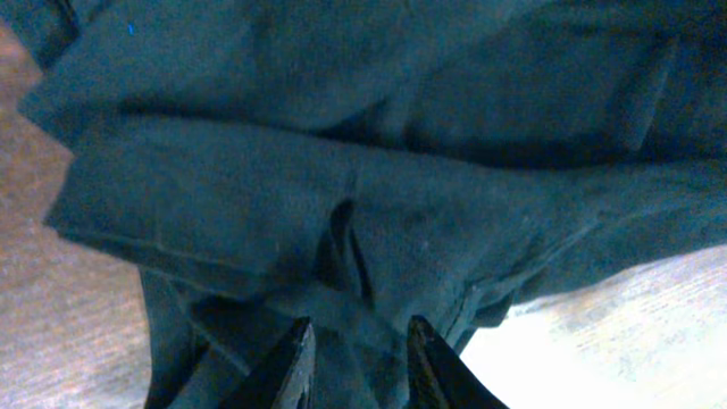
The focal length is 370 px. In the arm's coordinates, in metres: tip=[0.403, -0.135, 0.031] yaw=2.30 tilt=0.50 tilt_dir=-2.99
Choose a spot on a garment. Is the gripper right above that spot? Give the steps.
Garment: pixel (365, 164)
Where the gripper would land: (334, 299)
Gap right in the image ~ 0.009 m
Gap up in the image ~ 0.045 m
Image right, in the arm's axes = (cos(yaw), sin(yaw)) = (cos(2.30), sin(2.30)) = (-0.666, 0.746)
Image up, in the arm's axes = (-sin(yaw), cos(yaw)) = (-0.746, -0.666)
Move = gap right * image right + gap up * image up = 0.009 * (-0.666, 0.746) + 0.045 * (-0.746, -0.666) = (-0.040, -0.023) m
Goal = tip + move = (0.403, -0.135) + (-0.040, -0.023) = (0.363, -0.158) m
Distance to move = sqrt((-0.040)**2 + (-0.023)**2) = 0.046 m
Lined up (within 0.02 m)? 0.046 >= 0.02, so no
